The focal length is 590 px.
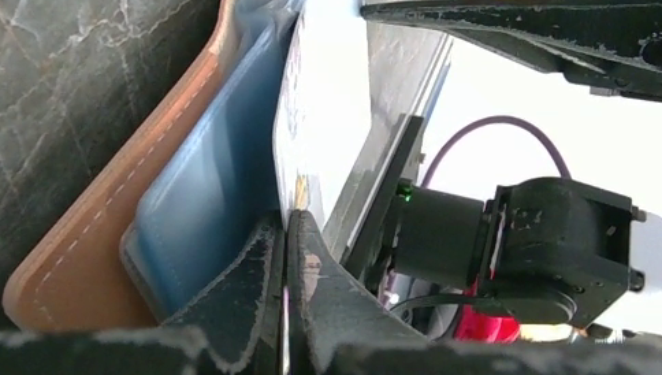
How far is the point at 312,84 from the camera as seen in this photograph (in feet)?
0.509

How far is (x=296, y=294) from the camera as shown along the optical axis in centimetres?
9.4

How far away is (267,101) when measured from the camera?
129 millimetres

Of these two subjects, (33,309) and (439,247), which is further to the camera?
(439,247)

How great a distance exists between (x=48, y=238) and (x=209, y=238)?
0.034m

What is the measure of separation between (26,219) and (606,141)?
67.6cm

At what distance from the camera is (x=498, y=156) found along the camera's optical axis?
2.368 feet

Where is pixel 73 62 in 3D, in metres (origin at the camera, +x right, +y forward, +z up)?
(-0.042, 0.093, 0.021)

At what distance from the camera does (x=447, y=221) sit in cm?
39.5

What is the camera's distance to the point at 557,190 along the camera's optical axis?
37.9 centimetres

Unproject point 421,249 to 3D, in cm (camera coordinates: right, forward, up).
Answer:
(5.8, 39.5, -4.0)

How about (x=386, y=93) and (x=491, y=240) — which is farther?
(x=491, y=240)

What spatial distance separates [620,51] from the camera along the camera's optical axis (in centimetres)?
15.5

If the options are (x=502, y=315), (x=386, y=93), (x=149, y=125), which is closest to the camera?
(x=149, y=125)

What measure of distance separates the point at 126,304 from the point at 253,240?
0.028 meters

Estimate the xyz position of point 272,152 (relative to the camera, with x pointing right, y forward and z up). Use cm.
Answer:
(-1.2, 12.3, 0.7)

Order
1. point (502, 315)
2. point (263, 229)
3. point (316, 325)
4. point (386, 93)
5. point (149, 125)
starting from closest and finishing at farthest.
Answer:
1. point (316, 325)
2. point (149, 125)
3. point (263, 229)
4. point (386, 93)
5. point (502, 315)

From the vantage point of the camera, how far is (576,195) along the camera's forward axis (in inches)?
14.82

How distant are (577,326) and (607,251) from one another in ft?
0.176

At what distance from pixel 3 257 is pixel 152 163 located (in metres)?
0.028

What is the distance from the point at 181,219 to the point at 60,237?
0.023 m

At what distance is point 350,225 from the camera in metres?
0.344
